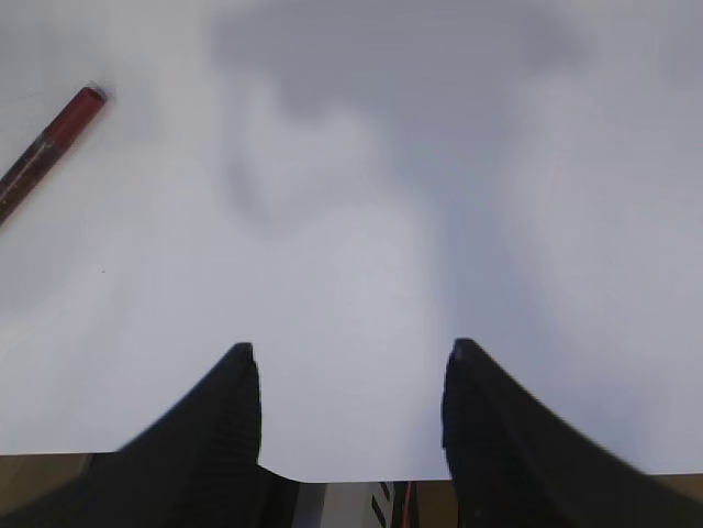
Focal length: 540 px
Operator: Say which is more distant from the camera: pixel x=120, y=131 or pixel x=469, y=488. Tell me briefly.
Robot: pixel x=120, y=131
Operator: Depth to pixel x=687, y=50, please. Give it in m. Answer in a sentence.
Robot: Its depth is about 0.259 meters.
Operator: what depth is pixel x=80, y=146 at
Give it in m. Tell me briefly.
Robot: 0.287 meters or so.
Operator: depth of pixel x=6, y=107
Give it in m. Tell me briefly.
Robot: Roughly 0.284 meters.
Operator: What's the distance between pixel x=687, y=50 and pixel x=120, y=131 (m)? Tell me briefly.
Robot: Just about 0.284 meters.
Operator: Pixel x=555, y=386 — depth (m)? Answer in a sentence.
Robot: I'd say 0.305 meters.
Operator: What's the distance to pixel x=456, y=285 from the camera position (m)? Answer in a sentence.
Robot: I'd say 0.294 meters.
